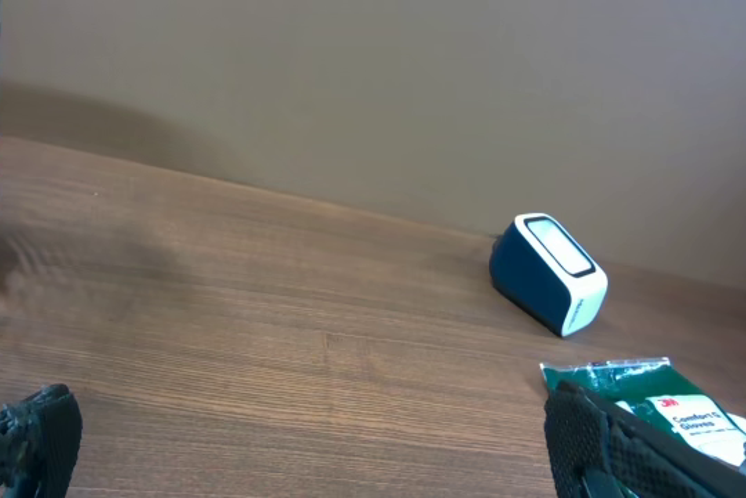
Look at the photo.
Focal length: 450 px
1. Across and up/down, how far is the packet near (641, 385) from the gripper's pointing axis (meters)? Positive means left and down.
[-0.291, 0.208]
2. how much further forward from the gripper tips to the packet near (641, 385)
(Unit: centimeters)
23.0
